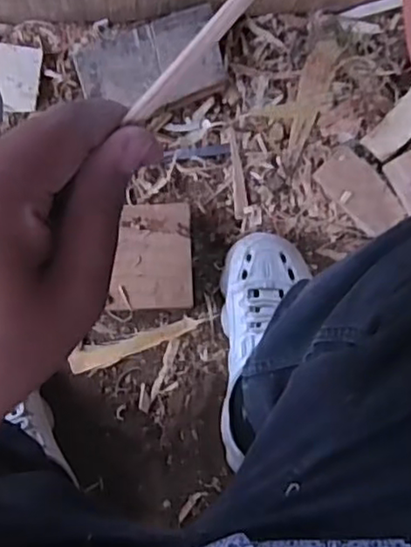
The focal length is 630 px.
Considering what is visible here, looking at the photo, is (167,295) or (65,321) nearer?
(65,321)

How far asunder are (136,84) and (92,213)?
58.2cm

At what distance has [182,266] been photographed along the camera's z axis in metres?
0.725

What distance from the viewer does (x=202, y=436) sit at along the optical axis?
749 millimetres

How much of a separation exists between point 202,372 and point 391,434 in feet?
1.302

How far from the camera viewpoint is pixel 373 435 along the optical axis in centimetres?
38.2

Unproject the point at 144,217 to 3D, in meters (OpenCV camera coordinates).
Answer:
(-0.072, -0.061, 0.726)

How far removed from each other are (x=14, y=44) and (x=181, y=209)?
28.7 cm

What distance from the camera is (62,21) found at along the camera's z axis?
795 millimetres

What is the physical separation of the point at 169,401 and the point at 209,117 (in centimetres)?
35.2

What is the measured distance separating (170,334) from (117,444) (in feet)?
0.485

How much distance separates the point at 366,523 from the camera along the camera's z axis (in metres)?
0.377

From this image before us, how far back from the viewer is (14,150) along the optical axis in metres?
0.201

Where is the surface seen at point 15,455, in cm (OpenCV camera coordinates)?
(-17.9, 17.1, 56.4)

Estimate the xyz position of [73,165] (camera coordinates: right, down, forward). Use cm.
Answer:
(-4.6, -3.7, 22.0)

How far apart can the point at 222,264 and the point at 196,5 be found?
0.998 feet

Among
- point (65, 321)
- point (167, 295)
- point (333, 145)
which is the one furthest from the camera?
point (333, 145)

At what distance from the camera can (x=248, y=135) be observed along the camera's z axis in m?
0.802

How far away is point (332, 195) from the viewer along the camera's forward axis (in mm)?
805

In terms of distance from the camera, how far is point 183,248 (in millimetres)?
727

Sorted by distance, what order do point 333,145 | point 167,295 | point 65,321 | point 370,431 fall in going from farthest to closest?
1. point 333,145
2. point 167,295
3. point 370,431
4. point 65,321

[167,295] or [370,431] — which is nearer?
[370,431]

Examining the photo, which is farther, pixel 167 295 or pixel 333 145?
pixel 333 145
